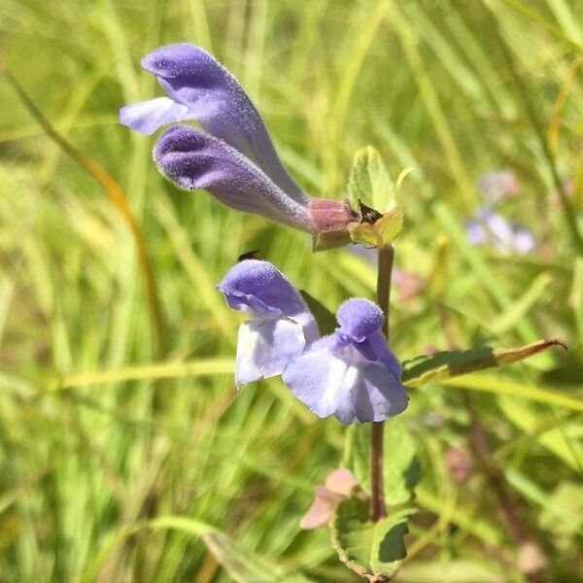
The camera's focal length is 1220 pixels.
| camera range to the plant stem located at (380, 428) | 119 mm. |
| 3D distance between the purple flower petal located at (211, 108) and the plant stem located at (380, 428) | 35 mm. |
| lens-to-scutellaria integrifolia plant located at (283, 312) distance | 111 mm. |
